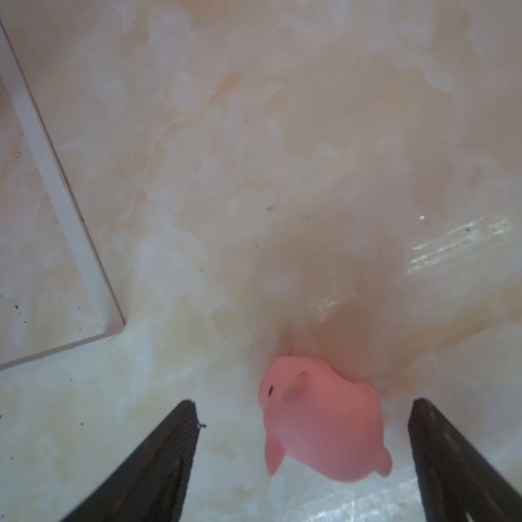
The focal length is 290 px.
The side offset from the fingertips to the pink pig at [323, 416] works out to 0.3 inches to the right.
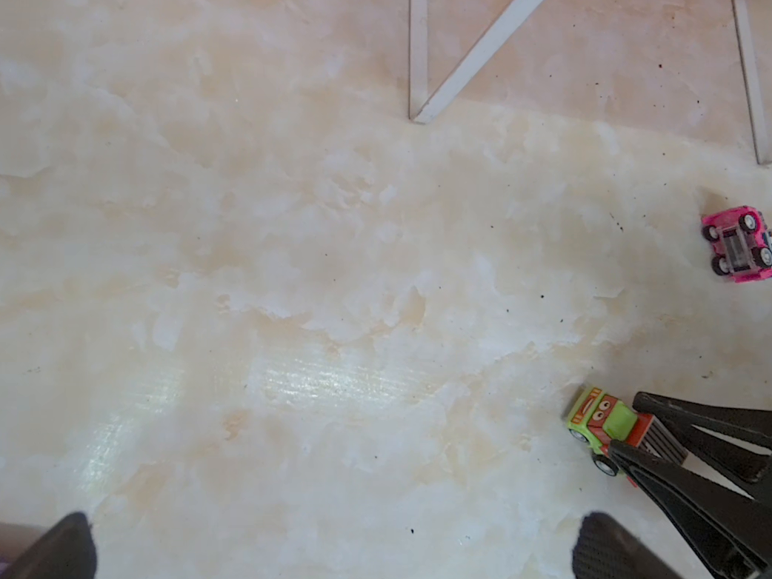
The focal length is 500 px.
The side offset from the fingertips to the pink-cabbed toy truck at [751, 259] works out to 10.7 inches to the right.
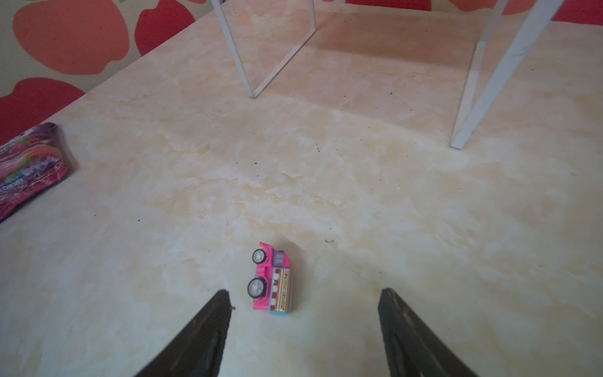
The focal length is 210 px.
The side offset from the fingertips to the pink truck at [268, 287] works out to 1.1 inches to the left.
